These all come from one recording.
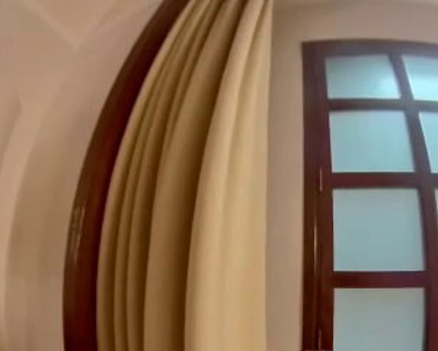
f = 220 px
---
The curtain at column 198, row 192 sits 336 mm from the camera.
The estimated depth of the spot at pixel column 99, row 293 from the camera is 394 mm.
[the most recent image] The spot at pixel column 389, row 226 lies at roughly 408 mm from the camera.
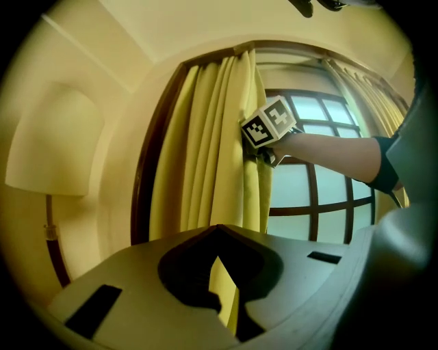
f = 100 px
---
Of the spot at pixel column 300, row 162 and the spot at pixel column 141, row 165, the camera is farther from the spot at pixel column 300, row 162.
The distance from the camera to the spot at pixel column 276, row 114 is 167 mm.
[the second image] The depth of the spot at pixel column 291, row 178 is 460 mm.
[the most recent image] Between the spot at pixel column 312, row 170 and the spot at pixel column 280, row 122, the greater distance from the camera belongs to the spot at pixel column 312, row 170.
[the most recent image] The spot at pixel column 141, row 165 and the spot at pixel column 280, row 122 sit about 440 mm from each other.
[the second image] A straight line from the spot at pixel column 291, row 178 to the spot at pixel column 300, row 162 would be 99 mm long.
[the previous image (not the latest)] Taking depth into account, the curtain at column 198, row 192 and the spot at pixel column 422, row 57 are 890 mm apart.
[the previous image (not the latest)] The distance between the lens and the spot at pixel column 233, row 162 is 398 mm.
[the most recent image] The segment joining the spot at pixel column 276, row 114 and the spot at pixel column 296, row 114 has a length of 590 mm.
